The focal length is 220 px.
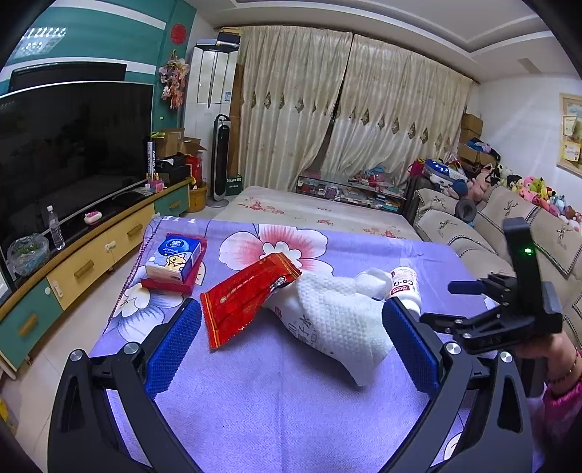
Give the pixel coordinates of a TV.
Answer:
[73,146]

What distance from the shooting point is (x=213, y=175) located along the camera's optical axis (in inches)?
85.41

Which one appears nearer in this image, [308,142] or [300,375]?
[300,375]

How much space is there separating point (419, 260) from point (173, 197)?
1.793 m

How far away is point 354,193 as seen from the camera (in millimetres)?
2400

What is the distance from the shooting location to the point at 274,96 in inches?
88.52

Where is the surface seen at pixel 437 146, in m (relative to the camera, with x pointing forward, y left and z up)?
(2.188, -1.868, 1.176)

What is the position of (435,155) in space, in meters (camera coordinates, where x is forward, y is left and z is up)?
(2.252, -1.857, 1.063)

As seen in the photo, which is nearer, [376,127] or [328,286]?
[328,286]

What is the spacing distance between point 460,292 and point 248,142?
8.955 ft

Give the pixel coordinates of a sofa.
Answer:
(492, 235)

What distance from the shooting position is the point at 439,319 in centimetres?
16.8

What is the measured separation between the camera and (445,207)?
1.703 metres

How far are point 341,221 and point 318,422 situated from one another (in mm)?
1813

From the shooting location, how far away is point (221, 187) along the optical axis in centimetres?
225.9

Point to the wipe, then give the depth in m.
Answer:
(335,320), 0.174 m

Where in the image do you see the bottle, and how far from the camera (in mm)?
(406, 287), 236 mm

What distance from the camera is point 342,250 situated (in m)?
0.358

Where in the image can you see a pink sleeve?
[559, 410]

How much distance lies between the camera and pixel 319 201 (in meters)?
2.269

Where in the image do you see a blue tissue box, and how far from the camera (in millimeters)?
(175,257), 248 millimeters

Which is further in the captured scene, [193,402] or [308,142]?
[308,142]

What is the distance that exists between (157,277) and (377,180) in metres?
2.666
